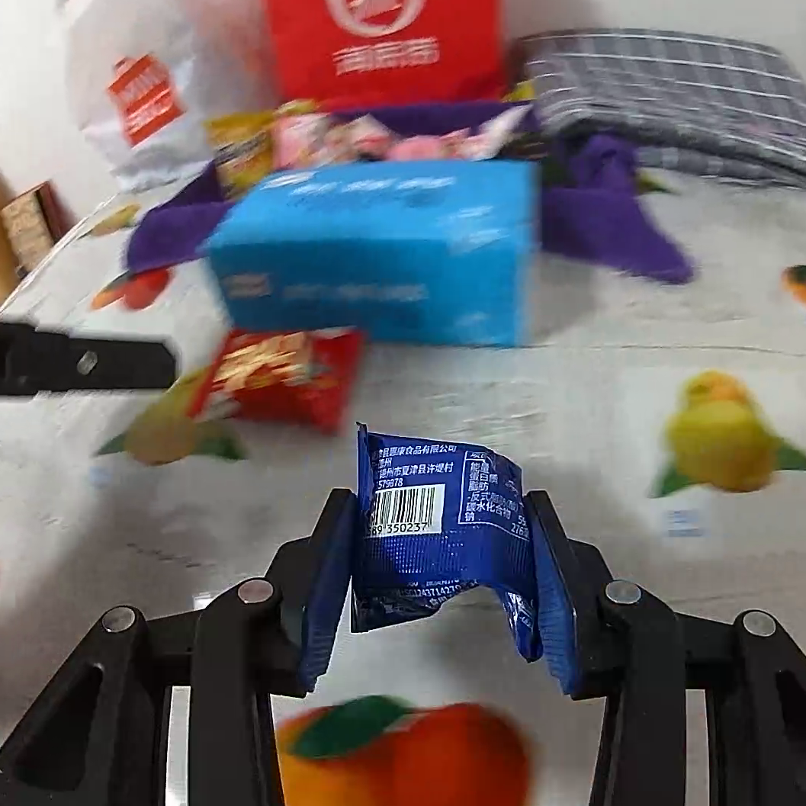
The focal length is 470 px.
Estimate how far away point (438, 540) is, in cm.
9.8
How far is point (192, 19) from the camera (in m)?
0.314
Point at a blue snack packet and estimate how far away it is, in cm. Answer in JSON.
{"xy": [440, 508], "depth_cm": 10.3}
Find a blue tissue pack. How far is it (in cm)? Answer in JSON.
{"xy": [393, 250], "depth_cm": 18.8}
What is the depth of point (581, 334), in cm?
21.6
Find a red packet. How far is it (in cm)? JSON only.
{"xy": [297, 377], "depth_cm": 18.3}
